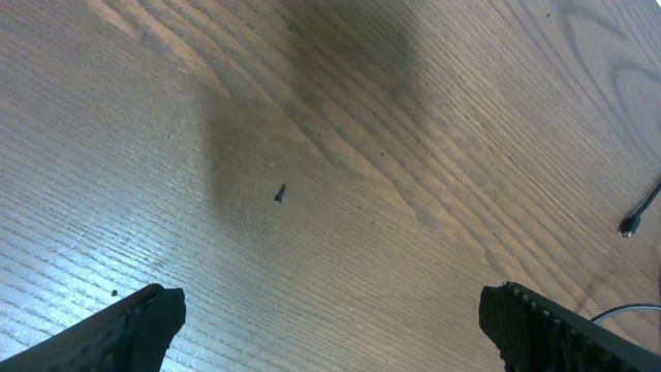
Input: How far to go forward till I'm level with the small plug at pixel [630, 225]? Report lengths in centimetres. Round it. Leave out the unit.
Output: 23
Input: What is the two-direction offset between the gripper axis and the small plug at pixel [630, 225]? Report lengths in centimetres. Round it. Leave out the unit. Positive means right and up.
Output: [32, -12]
